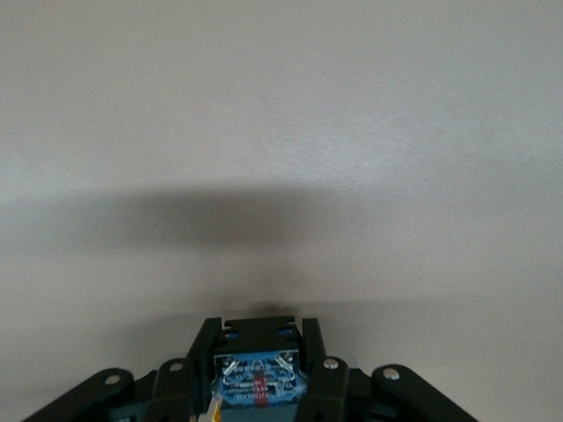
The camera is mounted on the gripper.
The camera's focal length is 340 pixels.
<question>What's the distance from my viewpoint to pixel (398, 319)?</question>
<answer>6.8 inches</answer>
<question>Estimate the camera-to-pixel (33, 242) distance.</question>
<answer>6.5 inches</answer>
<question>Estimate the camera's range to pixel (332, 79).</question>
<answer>6.4 inches</answer>
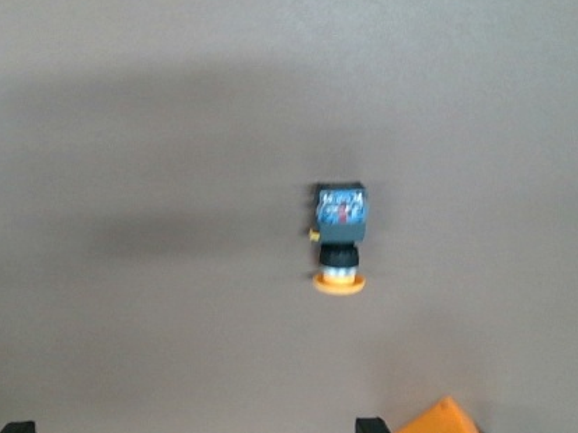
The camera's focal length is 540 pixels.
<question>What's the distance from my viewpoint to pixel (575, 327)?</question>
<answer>17.8 inches</answer>
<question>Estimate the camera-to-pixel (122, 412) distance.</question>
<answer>18.1 inches</answer>
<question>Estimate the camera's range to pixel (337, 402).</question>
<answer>18.3 inches</answer>
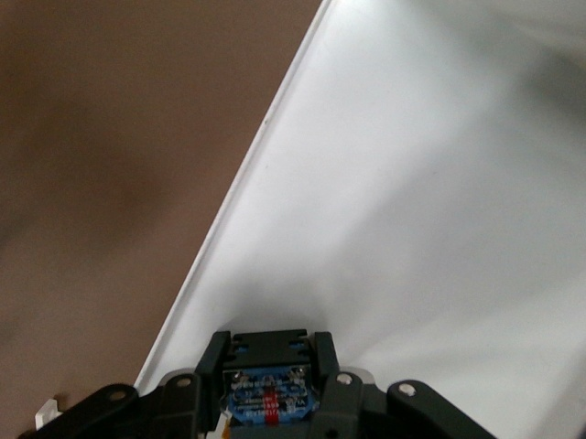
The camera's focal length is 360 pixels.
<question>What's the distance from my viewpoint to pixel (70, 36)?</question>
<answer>5.6 inches</answer>
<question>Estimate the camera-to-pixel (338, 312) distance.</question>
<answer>6.0 inches</answer>
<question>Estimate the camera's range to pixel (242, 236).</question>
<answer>6.0 inches</answer>
